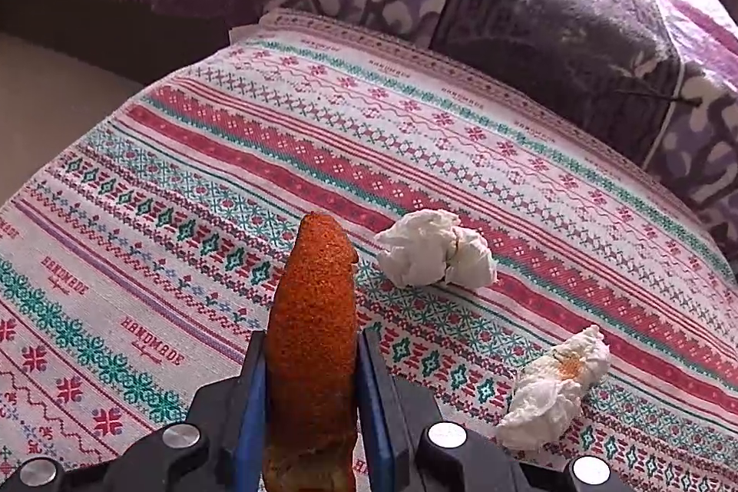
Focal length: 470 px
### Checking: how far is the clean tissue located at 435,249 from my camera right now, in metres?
0.249 metres.

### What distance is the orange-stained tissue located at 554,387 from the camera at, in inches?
8.1 inches.

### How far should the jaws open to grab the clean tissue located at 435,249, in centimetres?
4.2 centimetres.

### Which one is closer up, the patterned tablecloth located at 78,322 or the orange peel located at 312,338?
The orange peel.

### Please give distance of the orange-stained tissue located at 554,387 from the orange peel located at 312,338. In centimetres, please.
16.6 centimetres.

